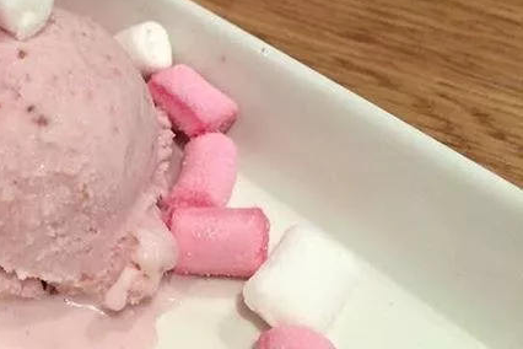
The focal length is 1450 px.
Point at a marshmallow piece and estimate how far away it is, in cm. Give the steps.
Location: (302, 280)
Edge pixels: (255, 312), (345, 251)
Size in pixels = sqrt((345 - 255)**2 + (312 - 251)**2) = 109 px
Actual size ~ 1.7 cm
Depth = focal length * actual size / size in pixels = 1450 * 1.7 / 109 = 22.6 cm
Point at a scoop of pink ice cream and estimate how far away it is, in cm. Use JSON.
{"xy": [36, 171], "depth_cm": 23.2}
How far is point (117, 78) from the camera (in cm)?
24.6
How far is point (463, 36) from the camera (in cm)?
29.3
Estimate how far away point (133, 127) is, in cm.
24.3
